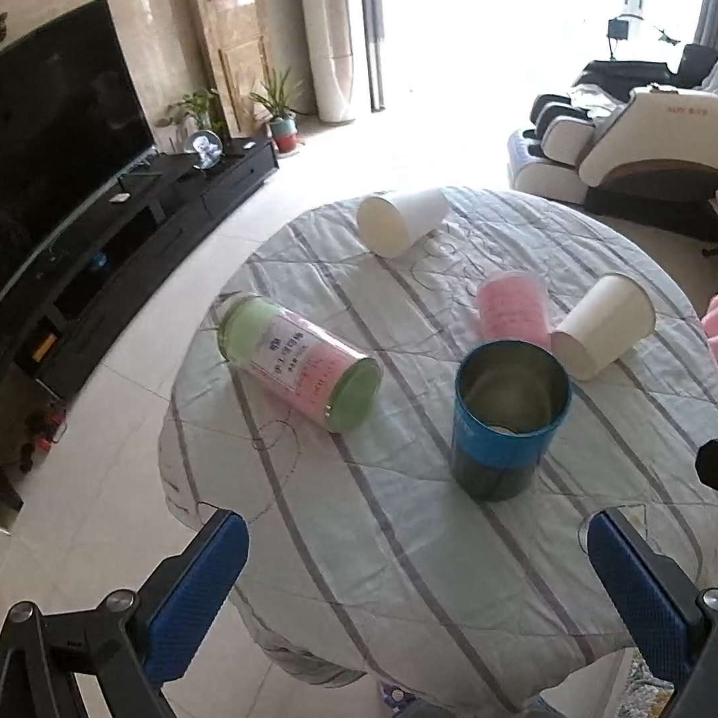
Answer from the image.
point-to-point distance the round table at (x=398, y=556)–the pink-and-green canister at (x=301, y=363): 15.2 cm
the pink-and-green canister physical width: 6.1 cm
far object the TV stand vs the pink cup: the TV stand
